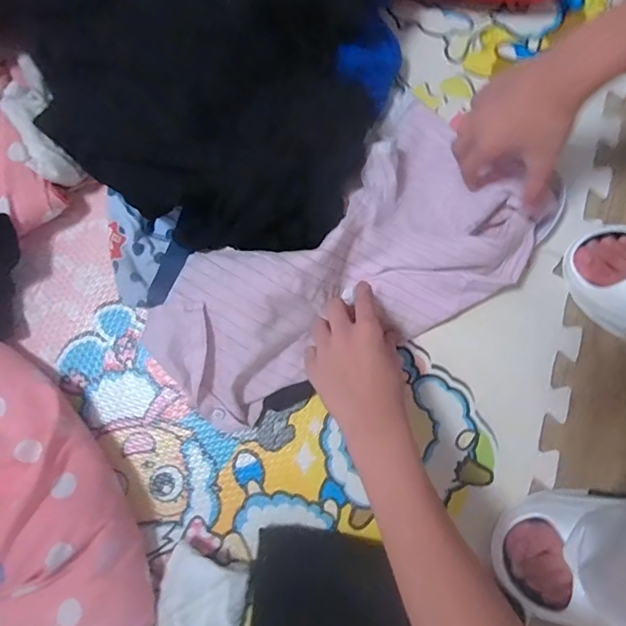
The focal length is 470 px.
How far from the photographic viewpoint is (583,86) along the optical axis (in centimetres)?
33.2

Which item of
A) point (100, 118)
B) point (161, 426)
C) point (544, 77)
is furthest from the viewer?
point (161, 426)

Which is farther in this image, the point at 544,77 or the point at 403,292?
the point at 403,292

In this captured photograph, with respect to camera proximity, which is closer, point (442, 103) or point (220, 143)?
point (220, 143)

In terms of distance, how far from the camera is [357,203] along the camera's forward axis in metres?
0.473

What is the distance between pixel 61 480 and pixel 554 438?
468 mm

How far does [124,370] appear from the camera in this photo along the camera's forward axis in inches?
20.53

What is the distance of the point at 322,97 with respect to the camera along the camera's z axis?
48.6 centimetres

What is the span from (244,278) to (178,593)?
29.4 cm

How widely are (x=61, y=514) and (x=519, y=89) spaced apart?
0.528 meters

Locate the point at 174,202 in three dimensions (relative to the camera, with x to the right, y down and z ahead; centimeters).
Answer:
(-13.8, -11.4, 47.9)

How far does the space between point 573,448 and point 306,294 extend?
0.309 m

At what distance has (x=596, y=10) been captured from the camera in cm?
52.5

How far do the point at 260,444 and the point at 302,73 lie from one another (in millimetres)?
388

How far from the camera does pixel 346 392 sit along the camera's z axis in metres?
0.395

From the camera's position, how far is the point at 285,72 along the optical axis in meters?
0.472

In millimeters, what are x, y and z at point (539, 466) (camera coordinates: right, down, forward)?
(229, 153, 468)

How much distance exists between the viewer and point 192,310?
0.464 meters

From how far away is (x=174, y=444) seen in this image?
0.505 m

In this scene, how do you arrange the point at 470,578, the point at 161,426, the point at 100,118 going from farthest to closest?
the point at 161,426 > the point at 100,118 > the point at 470,578

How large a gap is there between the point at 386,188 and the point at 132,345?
31.9 cm

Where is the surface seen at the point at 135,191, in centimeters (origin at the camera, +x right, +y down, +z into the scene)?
(-17.7, -12.4, 47.8)

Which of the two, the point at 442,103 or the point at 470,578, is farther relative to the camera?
the point at 442,103
